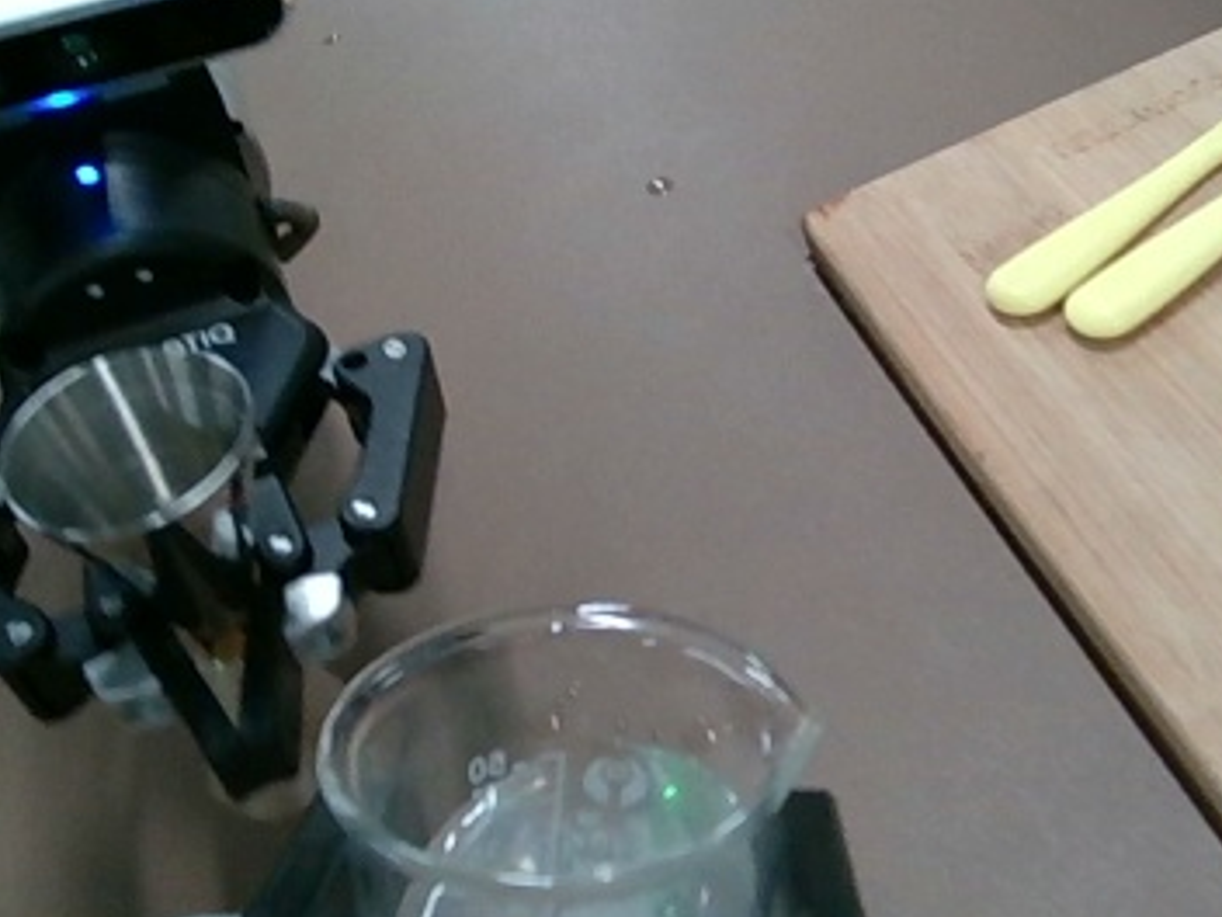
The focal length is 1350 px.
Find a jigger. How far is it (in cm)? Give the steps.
Location: (126, 456)
Endpoints: (106, 563), (238, 376)
Size in the image = √((238 − 106)² + (563 − 376)²) = 229 px
Actual size ≈ 4.3 cm
Distance from the camera = focal length × actual size / size in the image = 1350 × 4.3 / 229 = 25.3 cm
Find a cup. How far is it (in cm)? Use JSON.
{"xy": [560, 786], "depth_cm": 16.6}
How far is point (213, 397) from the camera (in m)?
0.263
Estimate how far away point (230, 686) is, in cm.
25.8
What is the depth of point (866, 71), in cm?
53.3
